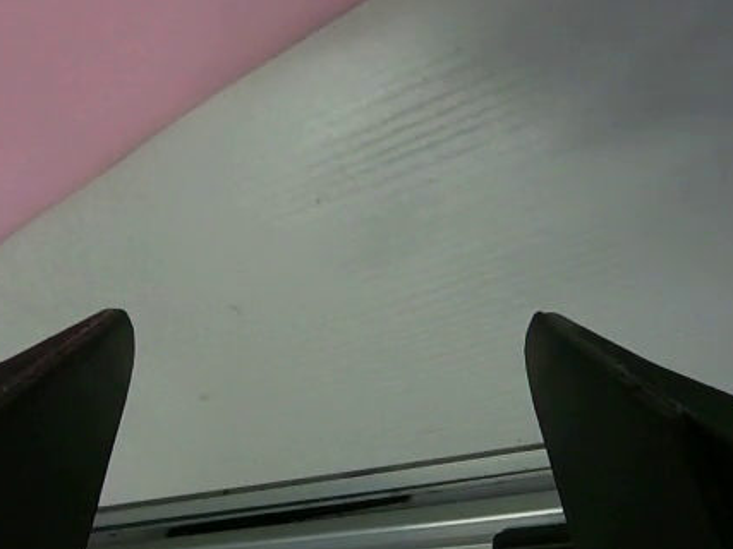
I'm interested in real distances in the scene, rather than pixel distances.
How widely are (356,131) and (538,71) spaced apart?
0.177ft

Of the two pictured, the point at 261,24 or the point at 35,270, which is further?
the point at 35,270

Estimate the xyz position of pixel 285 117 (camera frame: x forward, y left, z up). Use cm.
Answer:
(20.1, 2.4, 4.8)

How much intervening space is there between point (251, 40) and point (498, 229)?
3.62 inches

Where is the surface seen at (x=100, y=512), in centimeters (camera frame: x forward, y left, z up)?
(38.0, 15.0, -13.4)

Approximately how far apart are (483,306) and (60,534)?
0.485ft

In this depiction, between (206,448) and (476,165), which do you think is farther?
(206,448)

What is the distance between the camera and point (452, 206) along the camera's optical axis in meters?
0.206

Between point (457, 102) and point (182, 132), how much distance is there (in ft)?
0.291

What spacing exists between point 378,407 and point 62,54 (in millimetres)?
170

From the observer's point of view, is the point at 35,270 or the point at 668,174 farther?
the point at 35,270

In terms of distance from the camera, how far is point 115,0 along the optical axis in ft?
0.625

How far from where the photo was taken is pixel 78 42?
202mm

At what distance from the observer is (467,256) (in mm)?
215

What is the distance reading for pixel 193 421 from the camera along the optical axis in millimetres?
304

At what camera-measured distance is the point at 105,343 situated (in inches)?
5.15

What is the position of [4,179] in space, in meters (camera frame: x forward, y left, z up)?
(0.245, 0.136, 0.036)

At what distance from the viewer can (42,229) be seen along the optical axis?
255 millimetres

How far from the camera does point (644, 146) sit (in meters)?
0.180

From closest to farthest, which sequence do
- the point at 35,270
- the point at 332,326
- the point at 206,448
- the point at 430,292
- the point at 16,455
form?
1. the point at 16,455
2. the point at 430,292
3. the point at 332,326
4. the point at 35,270
5. the point at 206,448

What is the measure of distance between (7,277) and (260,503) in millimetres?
158

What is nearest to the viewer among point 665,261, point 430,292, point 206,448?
point 665,261

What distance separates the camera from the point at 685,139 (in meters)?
0.177
